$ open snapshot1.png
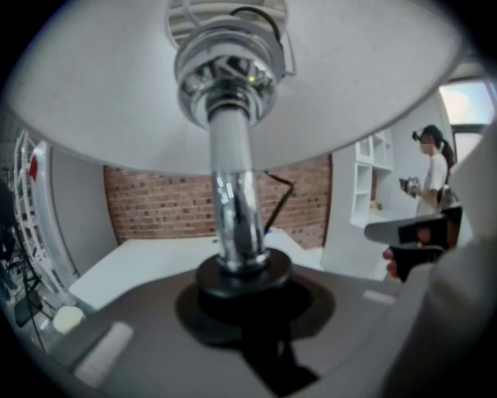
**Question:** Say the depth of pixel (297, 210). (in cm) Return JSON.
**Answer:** {"result_cm": 102.0}

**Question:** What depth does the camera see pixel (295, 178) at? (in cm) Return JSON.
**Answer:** {"result_cm": 96.7}

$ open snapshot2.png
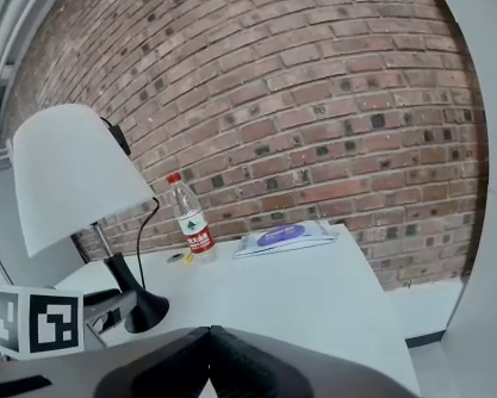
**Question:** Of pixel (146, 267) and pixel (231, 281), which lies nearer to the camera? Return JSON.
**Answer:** {"result": "pixel (231, 281)"}

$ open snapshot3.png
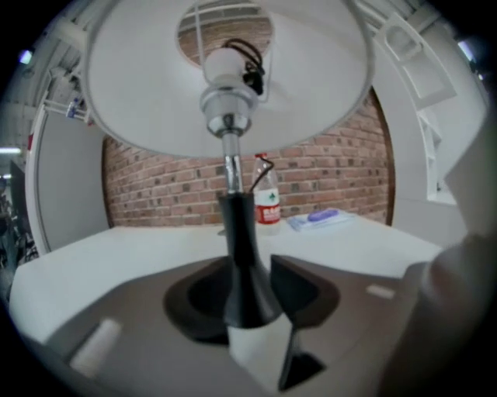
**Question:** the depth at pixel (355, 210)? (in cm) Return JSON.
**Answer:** {"result_cm": 54.4}

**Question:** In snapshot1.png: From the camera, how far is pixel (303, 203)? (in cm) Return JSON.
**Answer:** {"result_cm": 101.8}

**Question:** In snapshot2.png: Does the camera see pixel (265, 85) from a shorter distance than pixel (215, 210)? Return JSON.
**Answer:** {"result": true}

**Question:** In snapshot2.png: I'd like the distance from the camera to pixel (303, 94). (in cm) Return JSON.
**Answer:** {"result_cm": 50.9}

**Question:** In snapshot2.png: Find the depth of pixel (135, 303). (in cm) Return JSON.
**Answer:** {"result_cm": 21.6}

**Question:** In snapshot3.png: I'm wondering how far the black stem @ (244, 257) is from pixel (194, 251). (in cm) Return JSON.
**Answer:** {"result_cm": 21.8}

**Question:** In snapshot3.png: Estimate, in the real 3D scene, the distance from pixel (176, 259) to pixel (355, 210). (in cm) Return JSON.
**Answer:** {"result_cm": 85.2}

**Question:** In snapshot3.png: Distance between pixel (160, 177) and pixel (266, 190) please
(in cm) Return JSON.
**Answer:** {"result_cm": 60.2}

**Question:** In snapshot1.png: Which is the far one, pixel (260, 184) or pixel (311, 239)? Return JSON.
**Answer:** {"result": "pixel (311, 239)"}

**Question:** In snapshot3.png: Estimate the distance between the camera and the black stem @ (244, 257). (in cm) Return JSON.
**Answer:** {"result_cm": 10.4}

